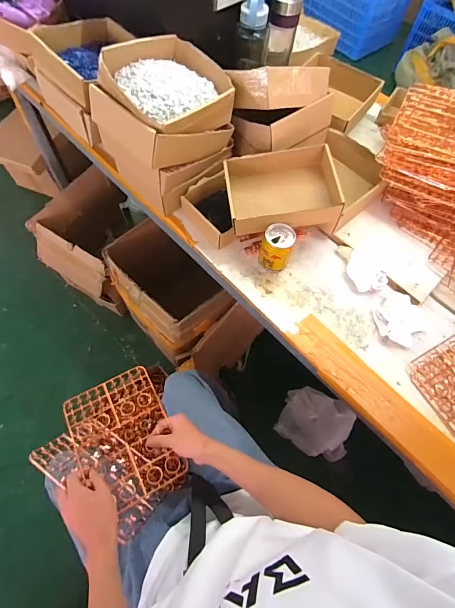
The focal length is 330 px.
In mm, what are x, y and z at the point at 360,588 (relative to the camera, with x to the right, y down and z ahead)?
(103, 220, 257)

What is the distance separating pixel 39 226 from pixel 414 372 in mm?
1143

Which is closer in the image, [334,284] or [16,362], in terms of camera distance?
[334,284]

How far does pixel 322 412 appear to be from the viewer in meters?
1.11

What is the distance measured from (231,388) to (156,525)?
2.205ft

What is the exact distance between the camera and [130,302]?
3.413 ft

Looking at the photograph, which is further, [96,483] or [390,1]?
[390,1]

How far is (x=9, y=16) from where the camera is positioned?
78.4 cm

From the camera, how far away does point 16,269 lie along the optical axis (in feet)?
4.41

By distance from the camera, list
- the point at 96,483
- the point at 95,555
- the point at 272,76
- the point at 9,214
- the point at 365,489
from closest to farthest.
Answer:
the point at 95,555 → the point at 96,483 → the point at 272,76 → the point at 365,489 → the point at 9,214

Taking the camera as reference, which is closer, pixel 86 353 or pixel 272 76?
pixel 272 76

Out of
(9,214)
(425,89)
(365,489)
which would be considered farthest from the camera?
(9,214)

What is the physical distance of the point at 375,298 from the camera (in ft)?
2.22

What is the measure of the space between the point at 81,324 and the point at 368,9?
2.16 meters

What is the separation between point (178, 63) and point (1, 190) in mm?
1298

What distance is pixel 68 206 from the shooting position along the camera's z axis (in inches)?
45.20

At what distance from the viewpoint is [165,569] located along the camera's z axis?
510 mm

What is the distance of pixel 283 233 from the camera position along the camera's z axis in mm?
642

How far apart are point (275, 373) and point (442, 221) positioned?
0.70 meters

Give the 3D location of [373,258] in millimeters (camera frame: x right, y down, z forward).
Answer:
(309, -97, 705)

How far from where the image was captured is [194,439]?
1.879 feet

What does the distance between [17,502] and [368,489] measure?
104.1 centimetres

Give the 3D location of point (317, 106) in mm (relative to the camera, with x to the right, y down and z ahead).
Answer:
(190, -416, 702)
